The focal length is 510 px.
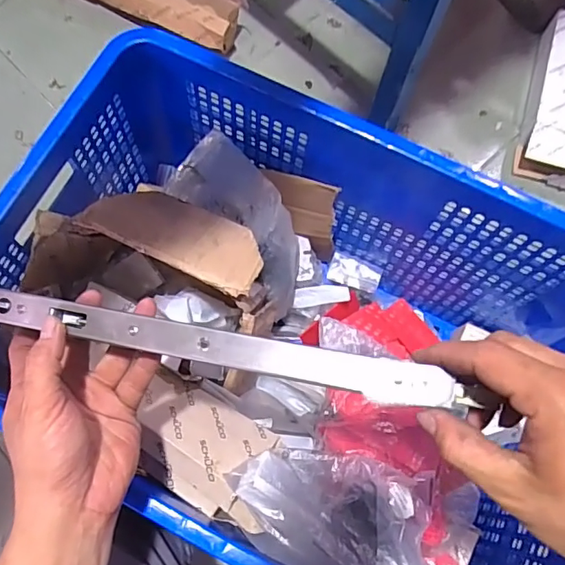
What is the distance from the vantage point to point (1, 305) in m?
0.34

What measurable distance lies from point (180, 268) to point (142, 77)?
241 millimetres

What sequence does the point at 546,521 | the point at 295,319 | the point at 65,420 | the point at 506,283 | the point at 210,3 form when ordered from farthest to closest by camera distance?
the point at 210,3 > the point at 295,319 > the point at 506,283 > the point at 65,420 > the point at 546,521

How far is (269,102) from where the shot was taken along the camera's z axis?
22.08 inches

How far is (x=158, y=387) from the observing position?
0.49 metres

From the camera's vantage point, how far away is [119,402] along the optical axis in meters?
0.36

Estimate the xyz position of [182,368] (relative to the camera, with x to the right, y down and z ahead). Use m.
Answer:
(-0.099, 0.086, 0.486)

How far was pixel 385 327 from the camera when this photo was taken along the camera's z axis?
2.496ft

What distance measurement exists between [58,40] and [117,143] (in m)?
0.48

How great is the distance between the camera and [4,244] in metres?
0.49

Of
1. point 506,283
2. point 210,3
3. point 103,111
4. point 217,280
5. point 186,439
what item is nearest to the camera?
point 186,439

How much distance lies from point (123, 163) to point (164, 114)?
0.08 metres

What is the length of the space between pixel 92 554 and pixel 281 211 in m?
0.43

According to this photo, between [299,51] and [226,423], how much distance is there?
74.2cm

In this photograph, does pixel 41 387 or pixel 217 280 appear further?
pixel 217 280

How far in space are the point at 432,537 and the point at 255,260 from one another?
31.9cm

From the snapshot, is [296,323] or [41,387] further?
[296,323]

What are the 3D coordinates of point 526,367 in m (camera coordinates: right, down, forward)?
(0.118, 0.044, 0.258)

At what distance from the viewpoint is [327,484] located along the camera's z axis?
0.44 m

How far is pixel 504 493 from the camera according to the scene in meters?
0.25

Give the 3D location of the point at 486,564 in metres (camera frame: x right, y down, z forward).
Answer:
(0.206, 0.288, 0.504)

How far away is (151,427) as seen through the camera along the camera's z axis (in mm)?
440

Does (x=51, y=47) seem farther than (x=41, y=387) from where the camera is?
Yes
